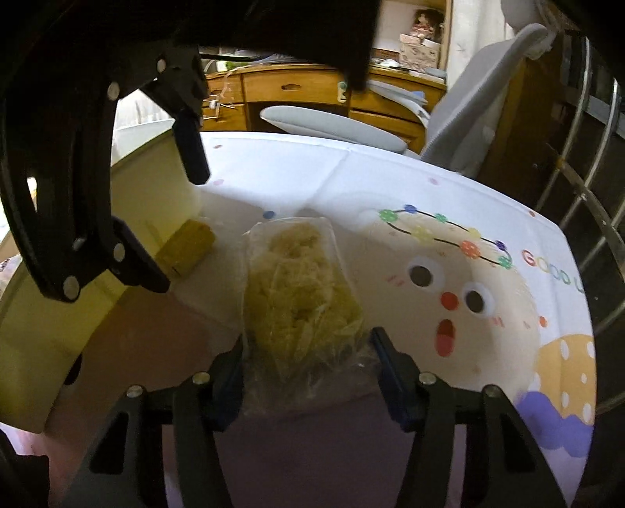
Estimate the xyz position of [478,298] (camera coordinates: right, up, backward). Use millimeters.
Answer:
(118, -21, -140)

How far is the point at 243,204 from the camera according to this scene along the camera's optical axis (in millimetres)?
205

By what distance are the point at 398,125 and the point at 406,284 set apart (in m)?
0.849

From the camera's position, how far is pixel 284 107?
1.077 ft

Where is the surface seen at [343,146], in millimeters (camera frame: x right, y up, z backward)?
(38, 157, -277)

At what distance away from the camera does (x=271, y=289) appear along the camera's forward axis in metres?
0.121

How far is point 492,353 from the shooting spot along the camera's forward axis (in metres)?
0.115

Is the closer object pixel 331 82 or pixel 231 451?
pixel 231 451

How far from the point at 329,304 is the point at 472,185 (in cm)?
24.9

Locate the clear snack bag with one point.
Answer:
[297,297]

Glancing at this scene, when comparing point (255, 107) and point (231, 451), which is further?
point (255, 107)

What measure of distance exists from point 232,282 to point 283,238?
0.046 m

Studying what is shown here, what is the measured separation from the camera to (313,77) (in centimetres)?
70.4

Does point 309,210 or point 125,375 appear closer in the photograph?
point 125,375

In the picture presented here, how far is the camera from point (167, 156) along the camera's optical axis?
0.128m

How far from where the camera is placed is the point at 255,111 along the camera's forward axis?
96.1 centimetres

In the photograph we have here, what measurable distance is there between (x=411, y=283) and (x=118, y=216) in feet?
0.646

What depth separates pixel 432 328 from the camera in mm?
130
